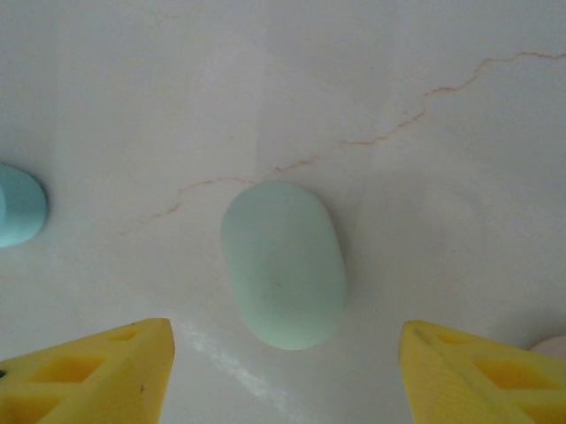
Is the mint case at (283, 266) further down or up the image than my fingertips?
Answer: Up.
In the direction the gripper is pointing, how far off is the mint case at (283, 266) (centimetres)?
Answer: About 2.7cm.
